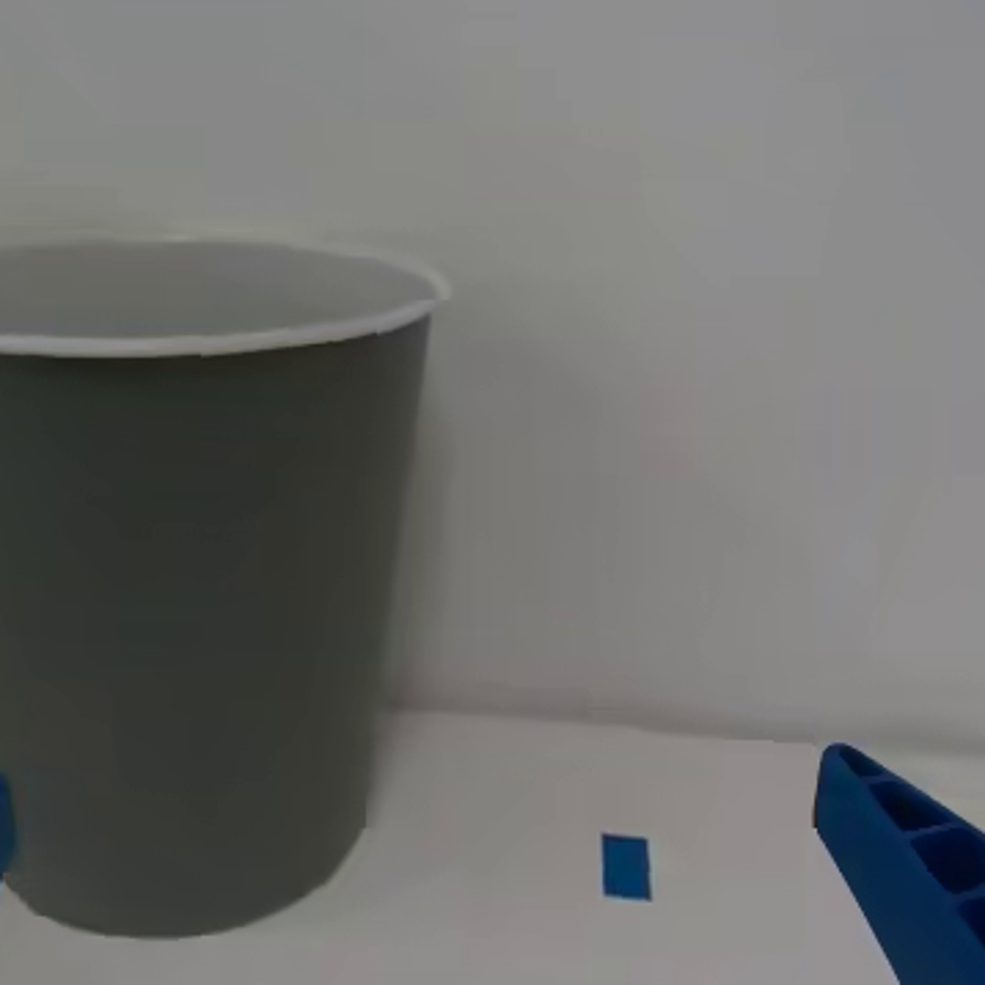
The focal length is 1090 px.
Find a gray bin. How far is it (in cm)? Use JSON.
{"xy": [147, 614], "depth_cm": 34.1}
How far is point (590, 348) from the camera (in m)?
0.490
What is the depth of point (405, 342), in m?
0.356
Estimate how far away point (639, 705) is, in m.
0.553
